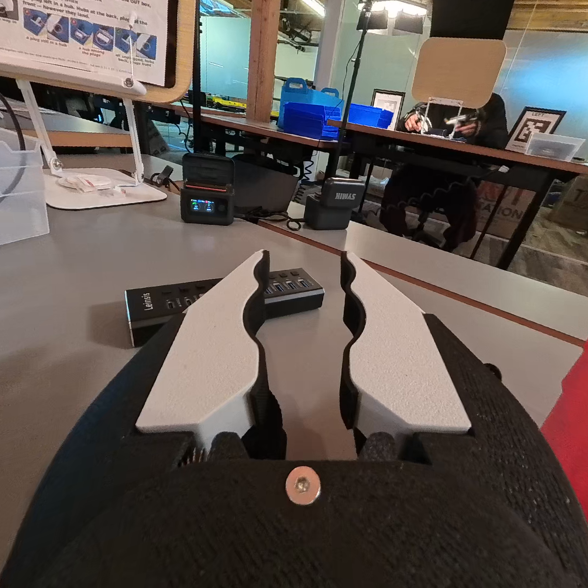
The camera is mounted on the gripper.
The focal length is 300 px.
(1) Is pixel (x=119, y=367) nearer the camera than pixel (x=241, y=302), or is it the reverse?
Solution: pixel (x=241, y=302)
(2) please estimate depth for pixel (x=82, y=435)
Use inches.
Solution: roughly 2.6 inches
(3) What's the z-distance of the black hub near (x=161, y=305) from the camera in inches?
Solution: roughly 9.2 inches
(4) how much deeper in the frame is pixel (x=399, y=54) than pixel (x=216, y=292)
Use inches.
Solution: roughly 116.3 inches
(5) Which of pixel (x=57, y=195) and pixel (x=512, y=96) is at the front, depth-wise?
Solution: pixel (x=57, y=195)
